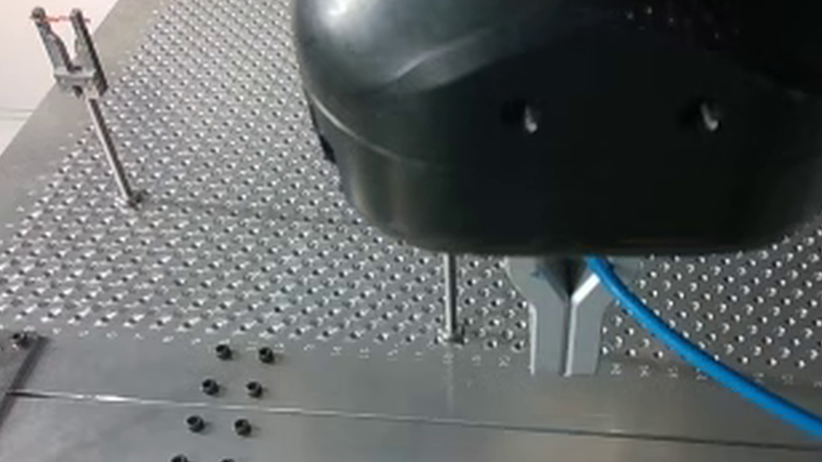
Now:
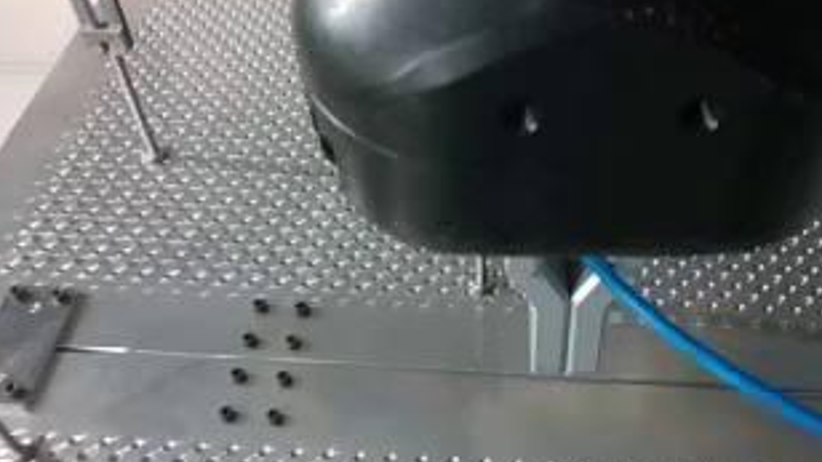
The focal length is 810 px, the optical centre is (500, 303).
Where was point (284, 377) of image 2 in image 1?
[242, 426]
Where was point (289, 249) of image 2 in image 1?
[257, 294]
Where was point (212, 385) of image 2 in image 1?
[167, 433]
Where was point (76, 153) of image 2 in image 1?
[49, 196]
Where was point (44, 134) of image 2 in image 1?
[18, 177]
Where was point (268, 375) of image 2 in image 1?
[226, 423]
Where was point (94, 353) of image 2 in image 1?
[50, 399]
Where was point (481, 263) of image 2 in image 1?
[451, 309]
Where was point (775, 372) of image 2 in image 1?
[749, 426]
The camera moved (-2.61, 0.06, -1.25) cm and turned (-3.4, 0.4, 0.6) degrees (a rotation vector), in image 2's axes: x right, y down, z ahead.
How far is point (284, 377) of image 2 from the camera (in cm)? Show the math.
Match in image 1: (242, 426)
Lens distortion: small
Without the rotation = (242, 426) rotated by (3.4, -0.4, -0.6) degrees = (239, 380)
Parallax in x = 239 - 284 = -45 px
Pixels from centre = 239 - 500 = -261 px
Depth = (focal length × move right - pixels from centre × move ahead) / parallax = (810 × (-2.61) - (-261) × (-1.25)) / (-45) = (-2114.1 - 326.25) / (-45) = -2440.35 / (-45) = 54.2 cm
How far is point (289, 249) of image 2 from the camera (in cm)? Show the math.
Match in image 1: (257, 294)
Lens distortion: small
Without the rotation = (257, 294) rotated by (3.4, -0.4, -0.6) degrees = (250, 248)
Parallax in x = 250 - 289 = -39 px
Pixels from centre = 250 - 500 = -250 px
Depth = (focal length × move right - pixels from centre × move ahead) / parallax = (810 × (-2.61) - (-250) × (-1.25)) / (-39) = (-2114.1 - 312.5) / (-39) = -2426.6 / (-39) = 62.2 cm
